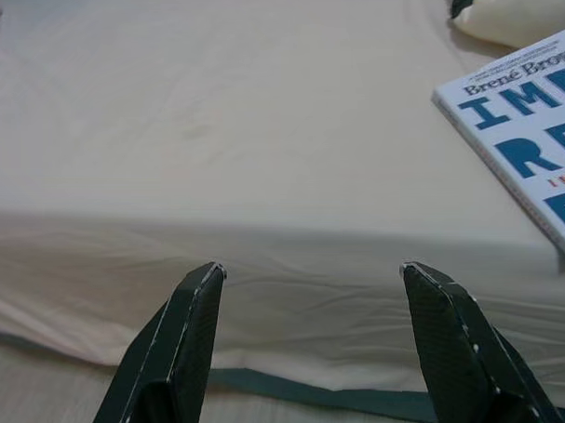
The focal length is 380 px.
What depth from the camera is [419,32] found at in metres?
0.43

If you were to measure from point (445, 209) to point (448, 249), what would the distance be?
2.9 centimetres

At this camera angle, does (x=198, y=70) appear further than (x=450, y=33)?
Yes

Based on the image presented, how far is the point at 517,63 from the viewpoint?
0.33m

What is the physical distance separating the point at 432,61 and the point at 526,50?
0.267ft

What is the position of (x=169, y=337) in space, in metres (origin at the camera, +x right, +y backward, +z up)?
(-0.022, -0.076, -0.025)

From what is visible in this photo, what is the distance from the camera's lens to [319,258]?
11.32 inches

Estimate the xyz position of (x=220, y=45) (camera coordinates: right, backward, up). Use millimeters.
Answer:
(-86, -522, 230)

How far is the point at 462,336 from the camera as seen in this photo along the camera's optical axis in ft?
0.25

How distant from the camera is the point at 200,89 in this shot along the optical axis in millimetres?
447

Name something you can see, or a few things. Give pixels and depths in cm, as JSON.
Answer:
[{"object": "book", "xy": [534, 146], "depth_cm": 27.4}]

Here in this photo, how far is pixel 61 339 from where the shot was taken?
49.0 centimetres

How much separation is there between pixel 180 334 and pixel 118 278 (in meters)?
0.34

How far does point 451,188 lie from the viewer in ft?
0.90

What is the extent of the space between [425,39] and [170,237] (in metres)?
0.34

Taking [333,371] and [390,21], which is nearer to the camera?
[333,371]

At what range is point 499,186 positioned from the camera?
0.27 meters

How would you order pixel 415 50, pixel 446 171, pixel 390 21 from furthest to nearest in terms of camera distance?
pixel 390 21, pixel 415 50, pixel 446 171
